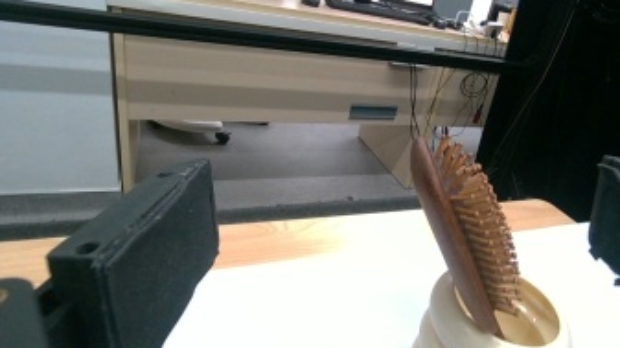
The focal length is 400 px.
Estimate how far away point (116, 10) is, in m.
1.102
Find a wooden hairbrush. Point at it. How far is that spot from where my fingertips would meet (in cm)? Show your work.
Where the fingertips would meet: at (395, 175), depth ≈ 11.4 cm
Wooden hairbrush: at (457, 196), depth ≈ 22.1 cm
Forward = object depth - fingertip depth = 22.1 - 11.4 = 10.7 cm
Right of the fingertips ≈ 4.3 cm
Down from the fingertips ≈ 1.8 cm
Total distance = √(forward² + right² + down²) = √(10.7² + 4.3² + 1.8²) = 11.7 cm
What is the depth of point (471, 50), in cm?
164.5
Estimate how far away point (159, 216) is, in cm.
6.9
